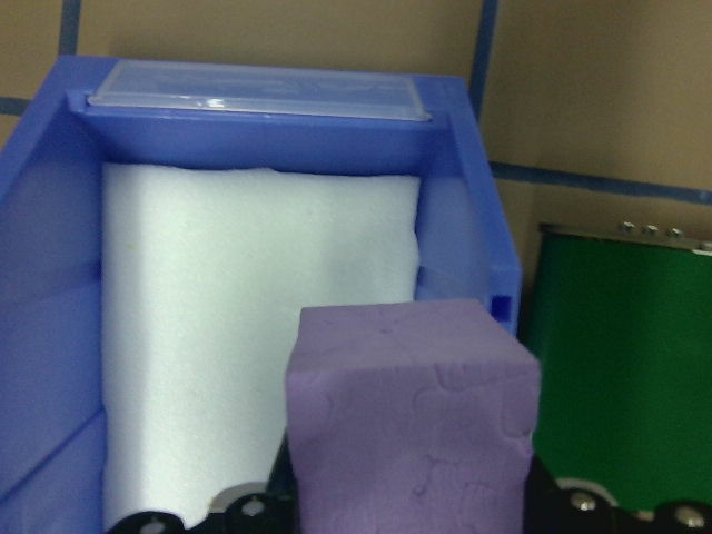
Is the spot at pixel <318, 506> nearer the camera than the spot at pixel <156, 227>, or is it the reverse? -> spot at pixel <318, 506>
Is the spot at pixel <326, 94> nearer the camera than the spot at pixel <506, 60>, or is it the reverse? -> spot at pixel <326, 94>
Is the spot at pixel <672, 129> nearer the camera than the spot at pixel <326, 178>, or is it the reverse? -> spot at pixel <326, 178>
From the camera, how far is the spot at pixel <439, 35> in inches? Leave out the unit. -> 12.0
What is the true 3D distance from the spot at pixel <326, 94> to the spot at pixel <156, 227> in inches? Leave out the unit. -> 4.4
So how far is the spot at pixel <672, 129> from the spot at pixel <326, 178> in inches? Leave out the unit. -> 8.9
